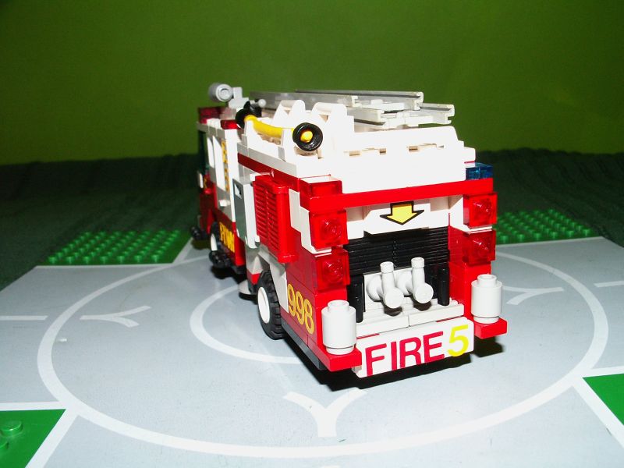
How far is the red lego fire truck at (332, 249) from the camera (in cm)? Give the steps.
Endpoints: (193, 229), (495, 229)
True span ~ 10.7 cm
Apparent span = 495 - 193 = 302 px
Focal length ~ 630 px
Depth = focal length * true span / apparent span = 630 * 10.7 / 302 = 22.3 cm
